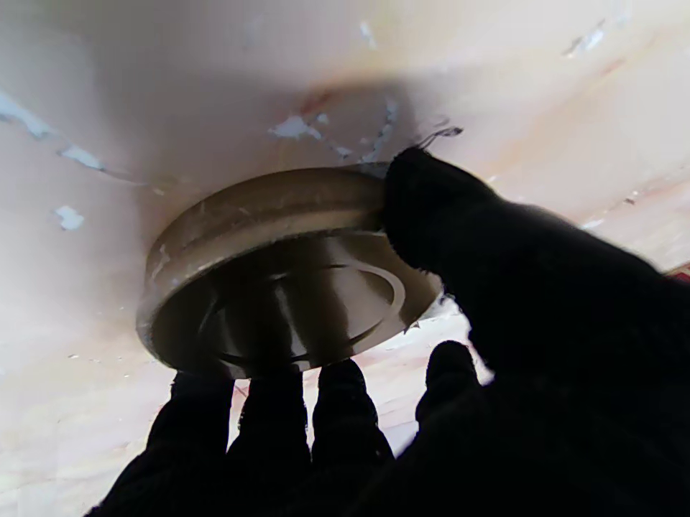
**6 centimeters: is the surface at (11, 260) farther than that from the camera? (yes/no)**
Yes.

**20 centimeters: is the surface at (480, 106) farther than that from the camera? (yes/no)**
No.

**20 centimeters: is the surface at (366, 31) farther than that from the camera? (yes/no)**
No.

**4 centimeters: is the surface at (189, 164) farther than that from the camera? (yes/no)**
Yes.

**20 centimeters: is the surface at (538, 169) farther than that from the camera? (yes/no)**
No.

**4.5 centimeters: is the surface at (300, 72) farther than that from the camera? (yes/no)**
Yes.

